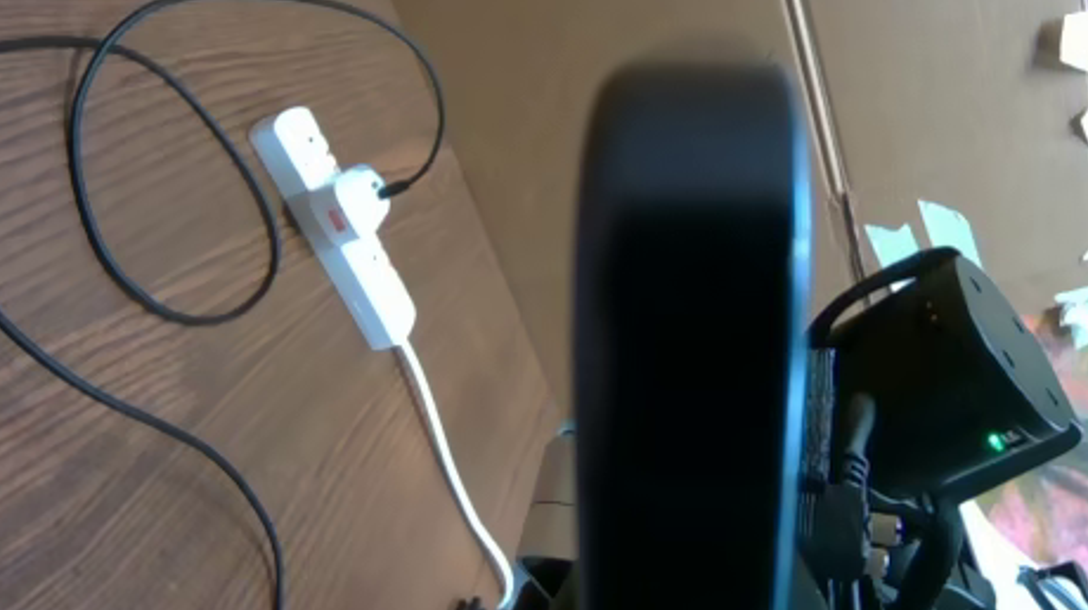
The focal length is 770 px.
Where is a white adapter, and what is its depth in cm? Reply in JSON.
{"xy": [337, 206], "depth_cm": 57.7}
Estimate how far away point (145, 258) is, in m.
0.45
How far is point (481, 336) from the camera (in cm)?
88.8
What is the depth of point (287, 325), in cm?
55.6
